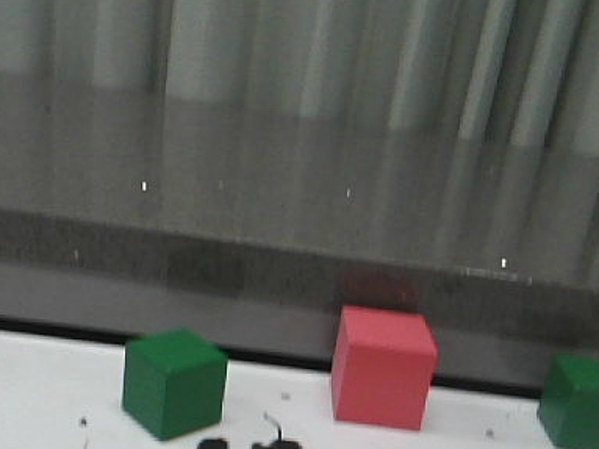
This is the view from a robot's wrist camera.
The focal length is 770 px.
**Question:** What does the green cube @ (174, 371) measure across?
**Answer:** I'd estimate 6.4 centimetres.

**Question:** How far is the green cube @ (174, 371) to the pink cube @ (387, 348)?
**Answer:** I get 14.2 centimetres.

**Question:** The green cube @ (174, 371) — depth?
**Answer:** The camera is 46.2 centimetres from the green cube @ (174, 371).

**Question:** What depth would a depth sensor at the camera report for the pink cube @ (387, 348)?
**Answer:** Roughly 50.4 centimetres from the viewpoint.

